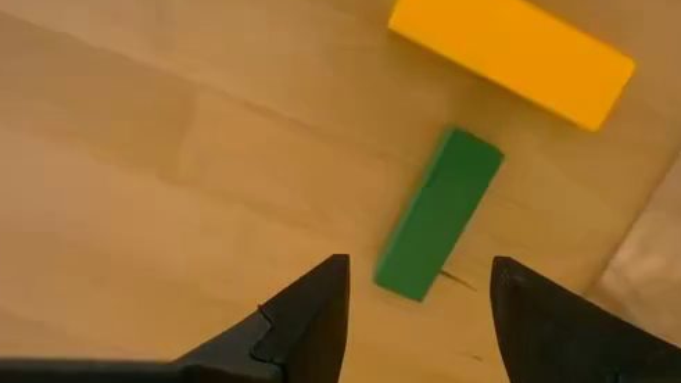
In which horizontal direction in the image should the gripper be moved to increase its clearance from the green block @ x=438, y=213?
Answer: Left
which way should the gripper go, right or left, to line up with the yellow block @ x=512, y=38?
Answer: Right
Say the robot moves its gripper 8 inches forward in the direction it's pointing. Would the fingertips end up past where they'd be level with the green block @ x=438, y=213? Answer yes or no.
Answer: Yes
In image coordinates, must the yellow block @ x=512, y=38 move up or down to reach the green block @ x=438, y=213?
Answer: Down
